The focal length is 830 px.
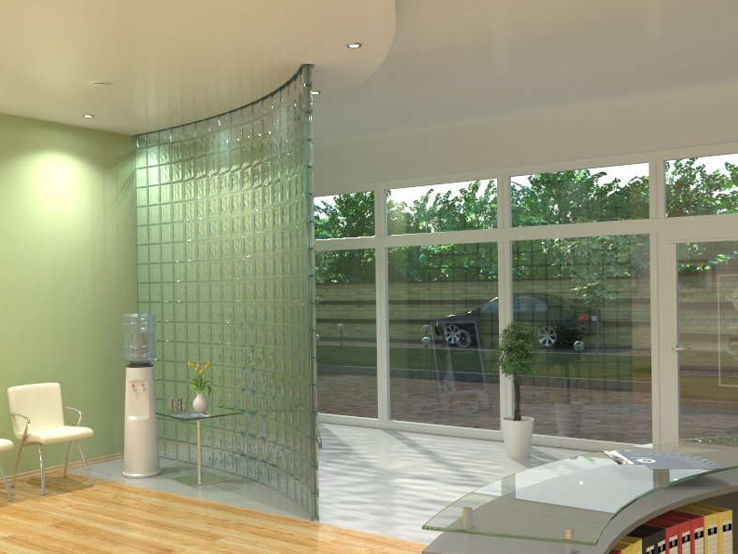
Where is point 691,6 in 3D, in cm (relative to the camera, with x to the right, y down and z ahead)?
(209, -176, 547)

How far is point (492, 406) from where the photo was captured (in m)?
9.19

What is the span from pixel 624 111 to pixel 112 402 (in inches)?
233

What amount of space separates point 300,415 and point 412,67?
9.69 feet

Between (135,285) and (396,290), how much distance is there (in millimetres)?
3083

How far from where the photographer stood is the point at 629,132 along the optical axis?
8200 mm

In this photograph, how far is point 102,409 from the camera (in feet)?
27.0

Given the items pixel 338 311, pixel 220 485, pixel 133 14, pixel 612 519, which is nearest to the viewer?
pixel 612 519

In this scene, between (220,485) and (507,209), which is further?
(507,209)

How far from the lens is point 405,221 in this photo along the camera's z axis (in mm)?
9859

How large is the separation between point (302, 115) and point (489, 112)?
3.06 meters

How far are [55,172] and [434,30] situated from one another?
4.09 meters

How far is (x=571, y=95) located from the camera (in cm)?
792

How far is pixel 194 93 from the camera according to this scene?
6874mm

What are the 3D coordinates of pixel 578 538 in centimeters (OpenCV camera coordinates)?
(46, 58, 183)

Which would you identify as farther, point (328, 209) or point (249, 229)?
point (328, 209)

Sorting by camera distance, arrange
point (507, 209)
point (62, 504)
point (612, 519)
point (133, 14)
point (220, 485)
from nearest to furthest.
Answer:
point (612, 519) < point (133, 14) < point (62, 504) < point (220, 485) < point (507, 209)

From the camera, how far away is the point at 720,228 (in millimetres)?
7819

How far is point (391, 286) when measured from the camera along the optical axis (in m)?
9.97

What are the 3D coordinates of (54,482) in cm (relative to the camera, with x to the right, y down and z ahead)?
(-284, 185, 732)

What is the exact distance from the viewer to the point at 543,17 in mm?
5613

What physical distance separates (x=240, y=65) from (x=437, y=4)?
1.58 metres

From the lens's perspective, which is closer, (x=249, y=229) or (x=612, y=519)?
(x=612, y=519)
